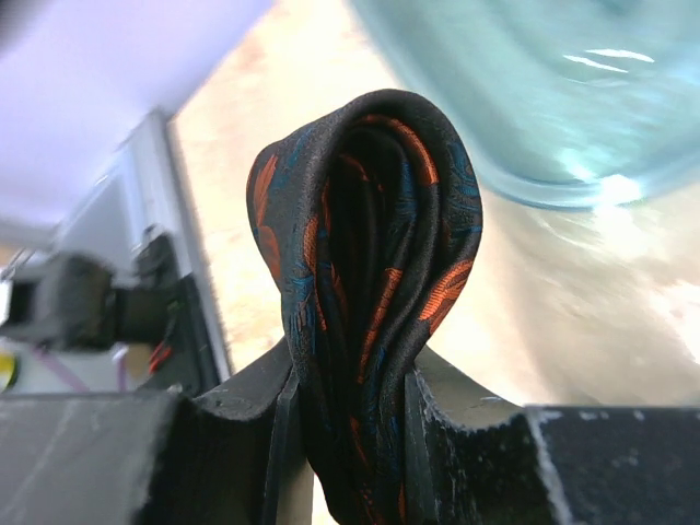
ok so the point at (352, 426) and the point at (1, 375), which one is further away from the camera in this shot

the point at (1, 375)

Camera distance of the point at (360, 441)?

roughly 88 mm

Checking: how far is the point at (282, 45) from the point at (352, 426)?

roughly 466 mm

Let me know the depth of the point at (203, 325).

roughly 437 mm

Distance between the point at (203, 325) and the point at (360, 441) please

roughly 384 mm

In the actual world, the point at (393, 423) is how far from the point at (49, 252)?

roughly 794 mm

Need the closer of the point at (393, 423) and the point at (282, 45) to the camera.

the point at (393, 423)

